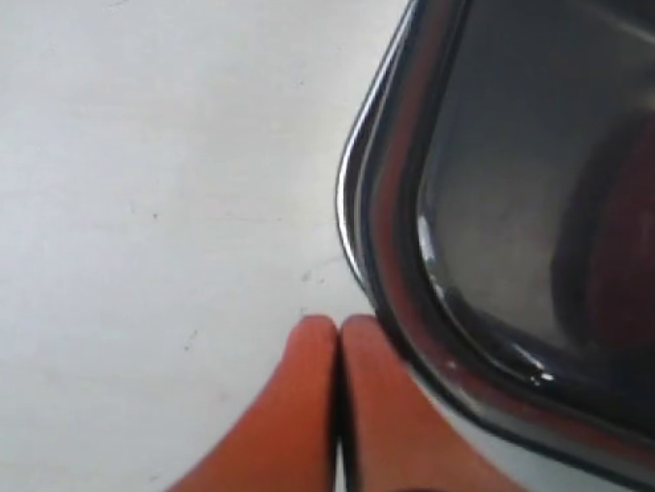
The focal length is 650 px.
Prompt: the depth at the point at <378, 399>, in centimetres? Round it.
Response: 9

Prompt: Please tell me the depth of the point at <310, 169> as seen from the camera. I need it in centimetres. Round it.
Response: 22

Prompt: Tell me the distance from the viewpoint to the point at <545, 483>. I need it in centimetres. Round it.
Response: 23

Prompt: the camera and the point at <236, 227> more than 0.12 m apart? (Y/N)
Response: Y.

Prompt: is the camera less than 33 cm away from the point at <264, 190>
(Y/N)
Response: Y.

